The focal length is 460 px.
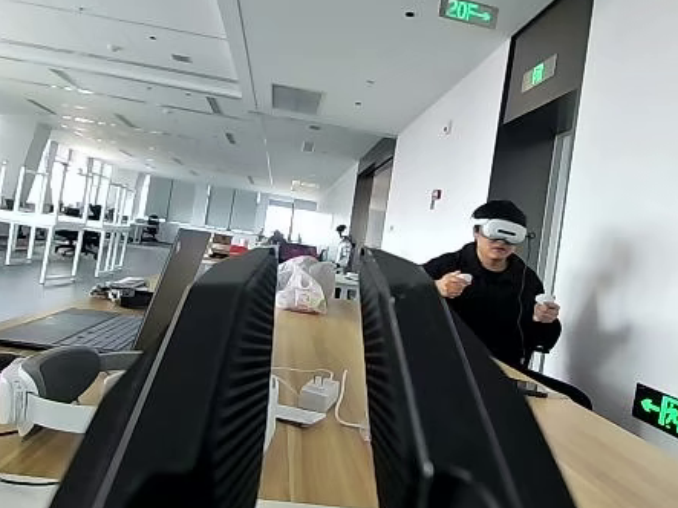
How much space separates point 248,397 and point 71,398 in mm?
489

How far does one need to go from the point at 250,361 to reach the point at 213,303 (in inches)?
0.41

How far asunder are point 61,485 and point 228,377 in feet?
0.069

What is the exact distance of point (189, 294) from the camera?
71mm

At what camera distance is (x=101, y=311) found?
1.071 m

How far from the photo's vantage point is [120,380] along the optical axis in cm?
6.2

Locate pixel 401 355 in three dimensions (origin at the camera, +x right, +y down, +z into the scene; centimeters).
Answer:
(0.8, 1.4, 6.3)

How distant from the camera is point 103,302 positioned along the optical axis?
1172 mm

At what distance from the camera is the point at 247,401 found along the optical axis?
0.066m

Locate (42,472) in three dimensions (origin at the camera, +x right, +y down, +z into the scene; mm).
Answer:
(-264, 193, 414)

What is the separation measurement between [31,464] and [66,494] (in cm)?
47.7

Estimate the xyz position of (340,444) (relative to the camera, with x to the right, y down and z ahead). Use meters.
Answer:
(0.002, 0.227, 0.562)

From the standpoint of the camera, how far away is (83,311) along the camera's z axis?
1.044m

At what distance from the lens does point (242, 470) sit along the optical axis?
0.064m

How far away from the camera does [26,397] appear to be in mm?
429

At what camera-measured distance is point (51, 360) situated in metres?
0.472
